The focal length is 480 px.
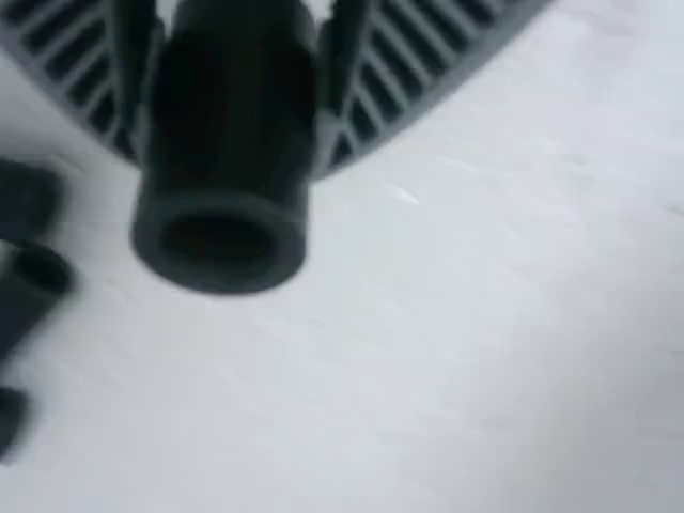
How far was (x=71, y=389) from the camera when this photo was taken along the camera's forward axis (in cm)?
21.8

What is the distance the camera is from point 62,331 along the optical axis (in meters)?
0.23

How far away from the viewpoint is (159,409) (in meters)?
0.21

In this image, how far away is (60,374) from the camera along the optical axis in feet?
0.73

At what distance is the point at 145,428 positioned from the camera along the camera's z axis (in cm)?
20.8
